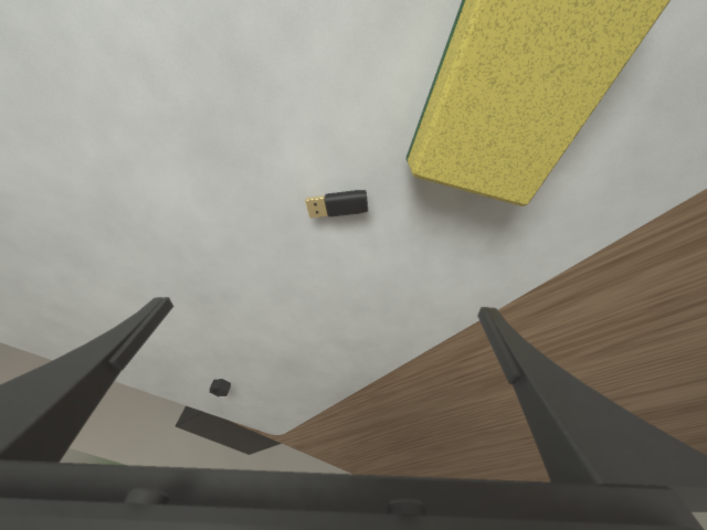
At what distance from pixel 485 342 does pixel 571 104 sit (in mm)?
195

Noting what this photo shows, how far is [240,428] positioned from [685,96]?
2041mm

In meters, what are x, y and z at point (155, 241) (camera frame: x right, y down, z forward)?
(-0.142, -0.017, 0.190)

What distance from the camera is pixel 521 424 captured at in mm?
337

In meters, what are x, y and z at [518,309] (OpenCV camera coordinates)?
(0.135, 0.036, 0.217)

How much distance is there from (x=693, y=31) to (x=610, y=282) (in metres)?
0.146

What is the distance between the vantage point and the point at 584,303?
0.210 meters

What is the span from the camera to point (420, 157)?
0.123 m

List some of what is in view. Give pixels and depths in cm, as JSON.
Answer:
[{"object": "sponge", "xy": [520, 89], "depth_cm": 10.6}, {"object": "plug", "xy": [337, 203], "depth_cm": 15.7}, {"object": "nut", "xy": [220, 388], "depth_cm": 29.1}]

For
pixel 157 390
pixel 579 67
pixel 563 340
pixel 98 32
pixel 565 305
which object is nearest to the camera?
pixel 579 67

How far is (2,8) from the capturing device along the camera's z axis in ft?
0.387

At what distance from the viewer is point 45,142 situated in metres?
0.152

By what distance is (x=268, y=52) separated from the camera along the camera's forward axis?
0.406 ft

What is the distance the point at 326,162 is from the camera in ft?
0.501

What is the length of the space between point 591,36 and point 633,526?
0.460ft

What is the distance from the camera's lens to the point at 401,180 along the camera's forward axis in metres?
0.157

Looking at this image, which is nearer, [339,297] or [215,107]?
[215,107]

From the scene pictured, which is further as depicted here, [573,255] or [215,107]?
[573,255]
